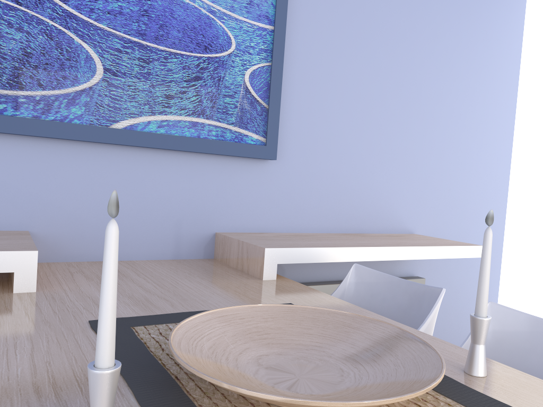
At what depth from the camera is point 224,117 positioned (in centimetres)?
206

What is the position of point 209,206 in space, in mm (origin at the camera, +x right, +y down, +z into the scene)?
(-282, 13, 2131)

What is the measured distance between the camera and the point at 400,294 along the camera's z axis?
1711mm

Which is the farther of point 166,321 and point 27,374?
point 166,321

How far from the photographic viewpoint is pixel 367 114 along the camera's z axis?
2.56 meters

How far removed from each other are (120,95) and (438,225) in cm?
203

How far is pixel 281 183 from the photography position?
7.60ft

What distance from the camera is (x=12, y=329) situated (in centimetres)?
105

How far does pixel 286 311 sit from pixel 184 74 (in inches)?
48.5

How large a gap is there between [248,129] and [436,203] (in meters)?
1.40

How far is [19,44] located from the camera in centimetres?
165

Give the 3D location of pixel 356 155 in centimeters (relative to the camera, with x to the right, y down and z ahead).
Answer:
(46, -26, 254)

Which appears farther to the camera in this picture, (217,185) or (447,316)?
(447,316)

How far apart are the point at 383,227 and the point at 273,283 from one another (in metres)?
1.15

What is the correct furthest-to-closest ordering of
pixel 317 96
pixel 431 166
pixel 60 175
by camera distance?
1. pixel 431 166
2. pixel 317 96
3. pixel 60 175

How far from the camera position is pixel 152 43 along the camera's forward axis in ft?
6.17

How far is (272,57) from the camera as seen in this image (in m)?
2.16

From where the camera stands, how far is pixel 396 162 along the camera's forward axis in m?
2.70

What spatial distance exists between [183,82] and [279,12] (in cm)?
59

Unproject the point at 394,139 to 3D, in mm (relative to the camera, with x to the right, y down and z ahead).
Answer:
(698, -364, 2676)

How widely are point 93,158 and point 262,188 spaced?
784 millimetres

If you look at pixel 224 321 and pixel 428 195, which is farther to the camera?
pixel 428 195

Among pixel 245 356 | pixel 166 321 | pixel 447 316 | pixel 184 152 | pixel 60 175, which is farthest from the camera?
pixel 447 316
